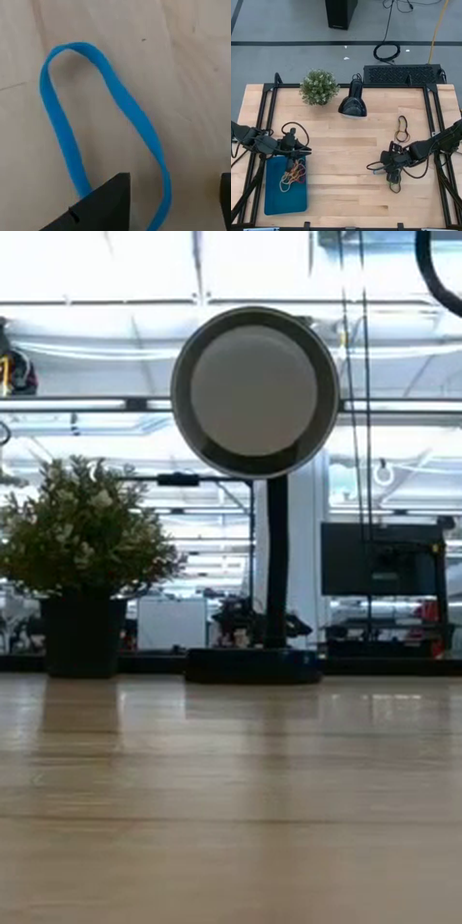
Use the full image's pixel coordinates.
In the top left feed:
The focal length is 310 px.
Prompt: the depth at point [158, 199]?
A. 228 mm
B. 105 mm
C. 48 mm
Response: B.

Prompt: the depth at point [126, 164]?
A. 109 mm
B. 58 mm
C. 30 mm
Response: A.

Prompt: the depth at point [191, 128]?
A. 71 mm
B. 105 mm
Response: B.

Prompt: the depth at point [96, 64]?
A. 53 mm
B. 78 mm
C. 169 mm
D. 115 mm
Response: D.

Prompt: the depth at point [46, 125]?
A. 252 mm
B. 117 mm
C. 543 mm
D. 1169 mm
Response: B.

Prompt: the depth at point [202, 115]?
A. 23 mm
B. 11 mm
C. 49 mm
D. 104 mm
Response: D.

